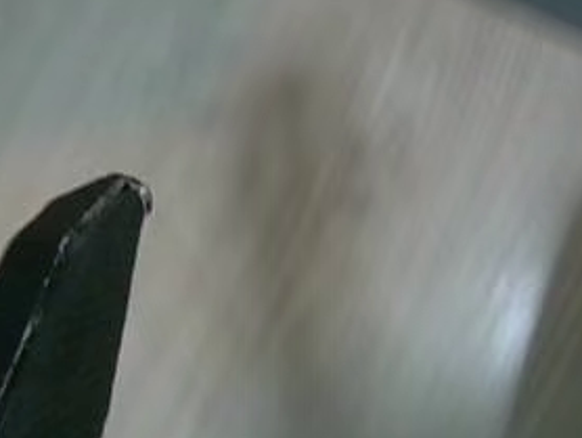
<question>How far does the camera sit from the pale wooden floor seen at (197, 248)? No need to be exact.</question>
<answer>56 centimetres</answer>
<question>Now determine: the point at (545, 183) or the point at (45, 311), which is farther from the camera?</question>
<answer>the point at (545, 183)</answer>
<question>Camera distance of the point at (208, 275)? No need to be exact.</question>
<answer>56 centimetres</answer>
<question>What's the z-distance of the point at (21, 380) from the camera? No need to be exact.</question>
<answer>8 centimetres</answer>
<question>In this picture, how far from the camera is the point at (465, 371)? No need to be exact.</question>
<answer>52 centimetres</answer>
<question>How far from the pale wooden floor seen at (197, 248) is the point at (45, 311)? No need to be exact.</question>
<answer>48 centimetres</answer>
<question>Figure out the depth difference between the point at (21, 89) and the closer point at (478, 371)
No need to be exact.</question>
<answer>8 centimetres</answer>
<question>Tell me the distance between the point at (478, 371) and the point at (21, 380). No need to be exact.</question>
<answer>47 centimetres</answer>
